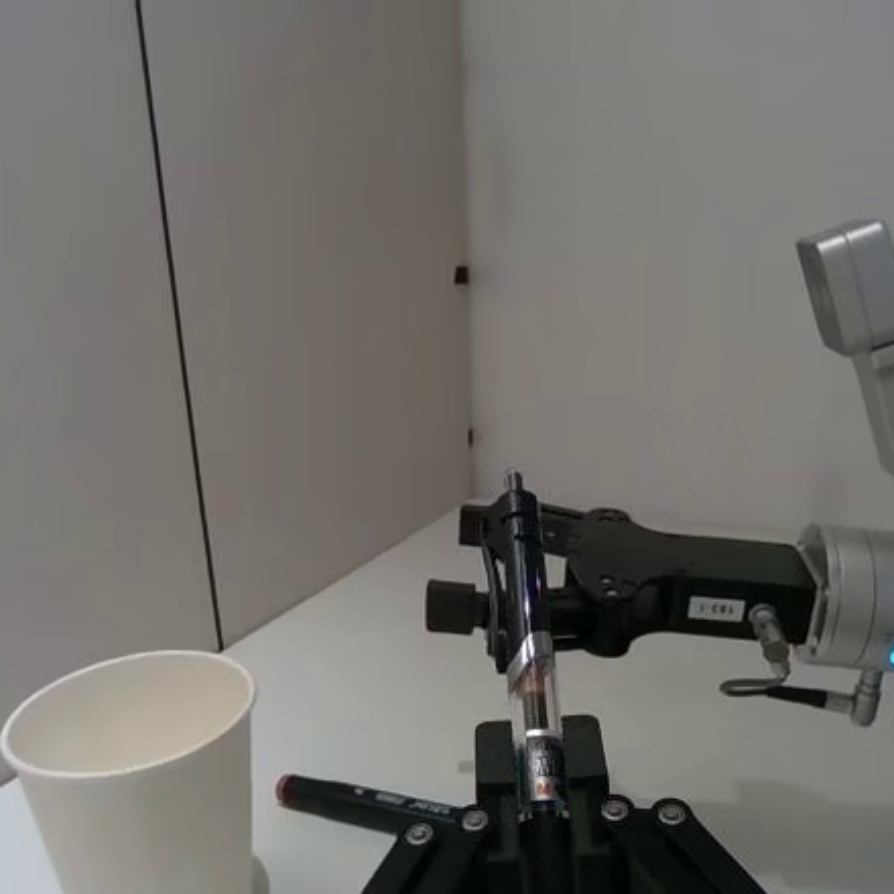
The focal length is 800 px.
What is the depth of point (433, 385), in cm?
81.6
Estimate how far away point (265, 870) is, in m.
0.373
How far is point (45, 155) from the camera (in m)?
0.416
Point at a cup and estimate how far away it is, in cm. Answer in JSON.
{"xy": [153, 777], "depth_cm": 27.2}
